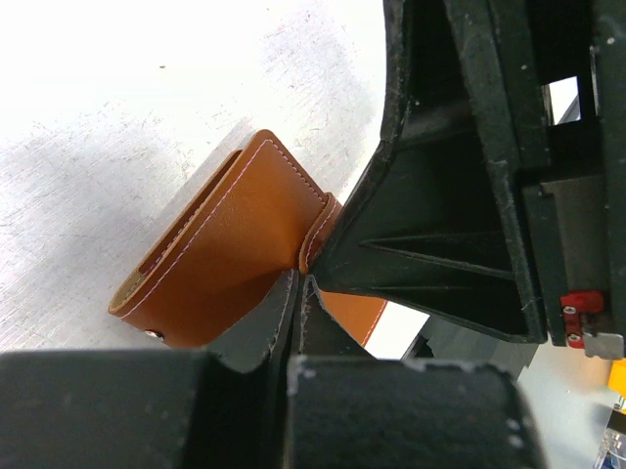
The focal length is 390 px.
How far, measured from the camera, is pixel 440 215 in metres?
0.099

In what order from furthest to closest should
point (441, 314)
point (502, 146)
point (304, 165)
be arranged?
point (304, 165), point (441, 314), point (502, 146)

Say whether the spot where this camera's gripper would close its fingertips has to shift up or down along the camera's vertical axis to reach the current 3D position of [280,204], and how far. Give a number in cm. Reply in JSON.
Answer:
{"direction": "up", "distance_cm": 3.0}

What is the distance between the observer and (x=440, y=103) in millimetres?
74

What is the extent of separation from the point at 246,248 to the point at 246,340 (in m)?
0.057

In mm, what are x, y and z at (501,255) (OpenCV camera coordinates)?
(45, 4, 91)

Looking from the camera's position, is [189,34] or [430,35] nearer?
[430,35]

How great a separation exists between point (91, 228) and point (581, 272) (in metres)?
0.129

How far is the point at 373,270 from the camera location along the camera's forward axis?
127mm

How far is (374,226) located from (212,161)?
6.5 centimetres

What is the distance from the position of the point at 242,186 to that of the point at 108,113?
4.6 centimetres

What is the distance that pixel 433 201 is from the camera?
9.7 cm

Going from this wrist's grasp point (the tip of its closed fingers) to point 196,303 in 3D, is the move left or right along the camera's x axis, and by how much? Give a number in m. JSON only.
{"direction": "left", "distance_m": 0.033}

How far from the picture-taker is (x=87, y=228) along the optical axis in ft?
0.383

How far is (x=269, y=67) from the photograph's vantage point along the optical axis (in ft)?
0.484

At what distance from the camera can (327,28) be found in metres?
0.162

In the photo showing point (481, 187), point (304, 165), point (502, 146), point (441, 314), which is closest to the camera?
point (502, 146)

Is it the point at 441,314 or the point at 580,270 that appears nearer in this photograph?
the point at 580,270

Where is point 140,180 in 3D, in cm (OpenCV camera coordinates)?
(-5.5, -1.9, 12.4)

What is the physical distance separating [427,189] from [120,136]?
9.3cm

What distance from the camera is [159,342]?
0.134 m

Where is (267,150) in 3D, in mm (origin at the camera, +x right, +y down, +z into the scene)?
(-15, -31, 134)

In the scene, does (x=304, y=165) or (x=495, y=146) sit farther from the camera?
(x=304, y=165)

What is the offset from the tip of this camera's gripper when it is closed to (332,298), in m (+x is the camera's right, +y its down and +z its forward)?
(0.014, 0.008, 0.011)

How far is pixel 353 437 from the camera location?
29 mm

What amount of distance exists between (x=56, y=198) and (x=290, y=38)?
103 mm

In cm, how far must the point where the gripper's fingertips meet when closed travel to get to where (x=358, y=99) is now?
9.1
